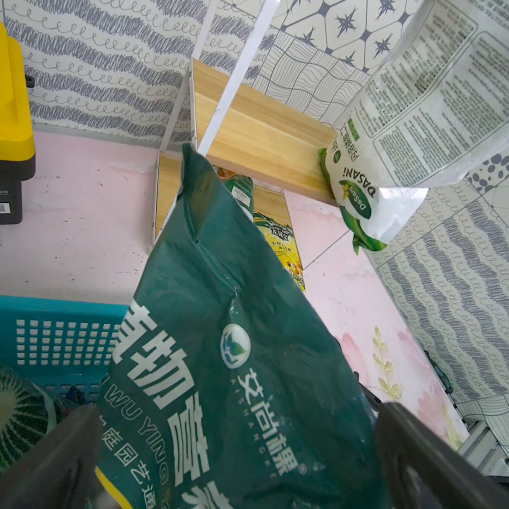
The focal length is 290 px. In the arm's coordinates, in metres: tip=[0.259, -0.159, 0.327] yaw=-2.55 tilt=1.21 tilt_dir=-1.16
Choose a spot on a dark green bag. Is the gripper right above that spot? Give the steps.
Dark green bag: pixel (234, 363)
Spot straight below the gripper: (174, 456)
Offset right in the image ≈ 0.007 m
Offset up in the image ≈ 0.025 m
Image right, in the arm's axes = (cos(yaw), sin(yaw)) = (cos(-2.55), sin(-2.55)) = (-0.830, -0.558)
Image up, in the arm's axes = (-sin(yaw), cos(yaw)) = (0.558, -0.830)
Move = offset right · image right + offset up · image up = 0.007 · (-0.830, -0.558) + 0.025 · (0.558, -0.830) = (0.008, -0.025) m
New position = tip + move = (0.259, -0.159) + (0.008, -0.025) = (0.267, -0.184) m
Length of the move = √(0.008² + (-0.025)²) = 0.026 m
Lined up (within 0.02 m)? 0.026 ≥ 0.02, so no
